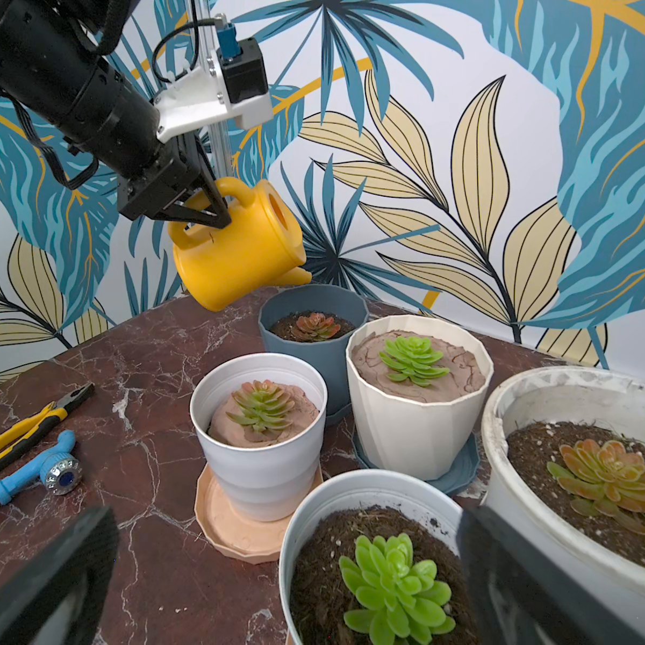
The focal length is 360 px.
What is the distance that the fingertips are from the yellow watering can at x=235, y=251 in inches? roughly 11.9 inches
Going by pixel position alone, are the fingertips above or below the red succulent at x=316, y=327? below
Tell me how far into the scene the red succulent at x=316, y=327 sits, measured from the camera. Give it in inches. roughly 17.9 inches
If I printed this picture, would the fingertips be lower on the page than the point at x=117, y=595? no
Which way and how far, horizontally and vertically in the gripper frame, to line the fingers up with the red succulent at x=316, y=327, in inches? 1.4 inches to the right, 4.9 inches down
